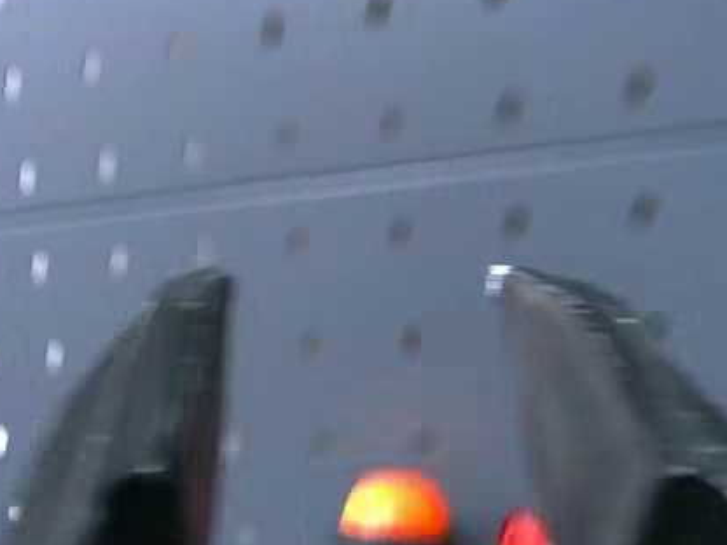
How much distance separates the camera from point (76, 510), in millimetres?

Looks like 60 mm.

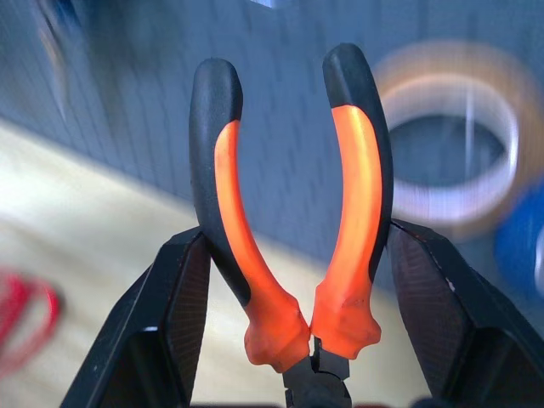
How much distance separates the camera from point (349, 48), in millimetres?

Looks like 95 mm.

